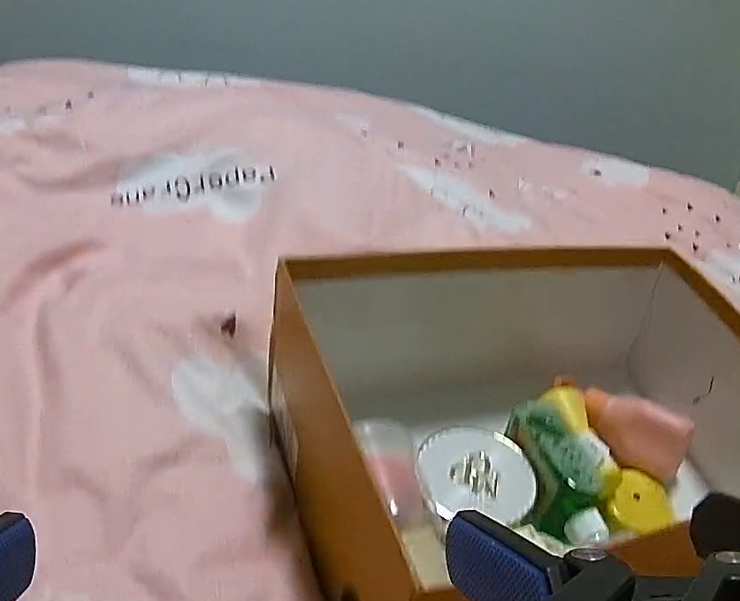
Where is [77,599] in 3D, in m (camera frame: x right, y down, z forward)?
(-0.124, 0.130, 0.245)

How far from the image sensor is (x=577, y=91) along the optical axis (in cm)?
224.9

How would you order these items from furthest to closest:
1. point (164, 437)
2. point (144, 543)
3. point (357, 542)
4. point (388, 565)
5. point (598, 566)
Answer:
point (164, 437) > point (144, 543) > point (357, 542) > point (388, 565) > point (598, 566)

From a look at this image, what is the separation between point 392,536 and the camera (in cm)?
21.2

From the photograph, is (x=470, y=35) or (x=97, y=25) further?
(x=470, y=35)

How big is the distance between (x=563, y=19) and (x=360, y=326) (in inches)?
83.36

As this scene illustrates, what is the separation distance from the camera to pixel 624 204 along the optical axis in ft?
3.618

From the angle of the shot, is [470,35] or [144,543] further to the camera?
[470,35]

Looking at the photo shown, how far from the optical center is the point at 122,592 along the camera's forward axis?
0.255m

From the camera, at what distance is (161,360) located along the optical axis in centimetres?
36.6

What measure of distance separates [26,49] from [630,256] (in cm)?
207.5

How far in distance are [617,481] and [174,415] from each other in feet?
0.858

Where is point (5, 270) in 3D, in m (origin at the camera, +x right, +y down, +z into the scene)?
(-0.254, -0.025, 0.415)

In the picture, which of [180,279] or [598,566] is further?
[180,279]

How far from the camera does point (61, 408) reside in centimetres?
32.6

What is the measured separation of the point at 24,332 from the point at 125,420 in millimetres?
105

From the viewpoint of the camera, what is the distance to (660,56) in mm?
2217

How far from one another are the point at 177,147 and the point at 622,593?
681 mm

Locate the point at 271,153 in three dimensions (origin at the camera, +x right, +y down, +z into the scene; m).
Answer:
(-0.102, -0.159, 0.695)

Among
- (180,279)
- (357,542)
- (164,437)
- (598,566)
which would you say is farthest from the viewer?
(180,279)

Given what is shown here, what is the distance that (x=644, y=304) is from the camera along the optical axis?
0.477m

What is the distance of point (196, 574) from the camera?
0.889ft

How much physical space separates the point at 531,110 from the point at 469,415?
2.048 metres
